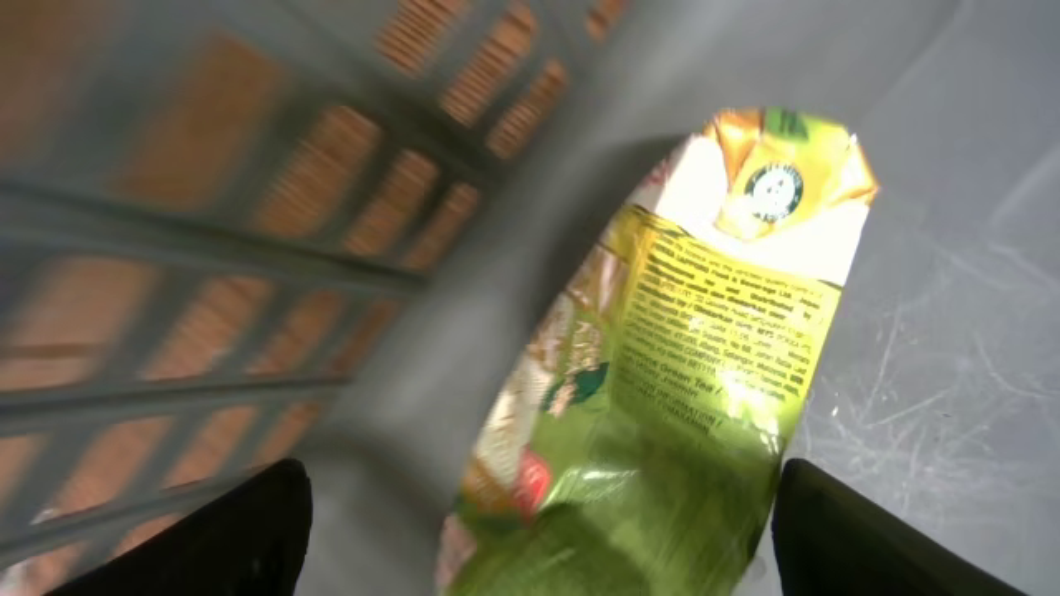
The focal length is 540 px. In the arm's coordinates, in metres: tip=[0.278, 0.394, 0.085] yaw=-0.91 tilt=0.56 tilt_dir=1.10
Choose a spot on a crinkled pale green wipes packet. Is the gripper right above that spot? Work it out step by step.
Crinkled pale green wipes packet: at (708, 394)
Going straight down, the gripper lands at: (583, 427)
Offset right in the picture ~ 0.031 m
Offset up in the picture ~ 0.017 m
Picture right, in the arm's axes = (cos(yaw), sin(yaw)) = (cos(-0.91), sin(-0.91)) = (0.614, -0.790)
Picture up, in the arm's axes = (-sin(yaw), cos(yaw)) = (0.790, 0.614)
Move = offset right * picture right + offset up * picture up = 0.031 * (0.614, -0.790) + 0.017 * (0.790, 0.614) = (0.032, -0.014) m
Target = tip + move = (0.278, 0.394) + (0.032, -0.014) = (0.310, 0.380) m
Length of the move = sqrt(0.032**2 + (-0.014)**2) = 0.035 m
Lined up (within 0.02 m)? 0.035 >= 0.02, so no
